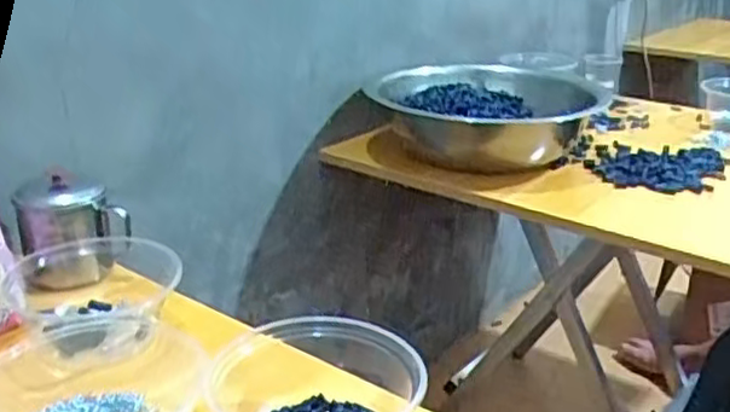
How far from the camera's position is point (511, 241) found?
5.056 feet

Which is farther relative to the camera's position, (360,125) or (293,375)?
(360,125)

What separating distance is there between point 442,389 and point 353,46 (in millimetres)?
591

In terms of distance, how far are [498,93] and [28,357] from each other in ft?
2.355

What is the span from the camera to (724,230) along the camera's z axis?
3.198ft

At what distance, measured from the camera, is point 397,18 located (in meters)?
1.078

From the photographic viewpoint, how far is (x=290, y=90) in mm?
966

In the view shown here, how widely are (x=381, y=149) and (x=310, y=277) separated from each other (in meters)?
0.224

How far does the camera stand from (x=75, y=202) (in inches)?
27.39

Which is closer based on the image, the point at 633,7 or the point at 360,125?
the point at 360,125

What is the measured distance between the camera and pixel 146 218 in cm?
87.1

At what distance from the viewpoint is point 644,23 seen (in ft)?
5.895

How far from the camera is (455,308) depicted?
1521 mm

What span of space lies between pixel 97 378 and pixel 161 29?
37.2 centimetres

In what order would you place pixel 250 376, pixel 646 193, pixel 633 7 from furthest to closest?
pixel 633 7 → pixel 646 193 → pixel 250 376

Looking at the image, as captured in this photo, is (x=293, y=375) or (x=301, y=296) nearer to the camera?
(x=293, y=375)

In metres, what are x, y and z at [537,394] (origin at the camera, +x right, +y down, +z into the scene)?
(0.298, 0.326, 1.362)

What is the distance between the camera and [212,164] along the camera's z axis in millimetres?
916

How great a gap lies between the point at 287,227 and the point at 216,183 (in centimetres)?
16.2

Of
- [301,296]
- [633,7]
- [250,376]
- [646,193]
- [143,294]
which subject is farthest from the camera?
[633,7]

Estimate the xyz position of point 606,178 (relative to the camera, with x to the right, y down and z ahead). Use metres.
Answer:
(0.308, -0.036, 1.008)

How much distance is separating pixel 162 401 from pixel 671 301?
1.417m

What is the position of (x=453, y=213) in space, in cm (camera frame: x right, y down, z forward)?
(15.2, 1.2, 135.3)
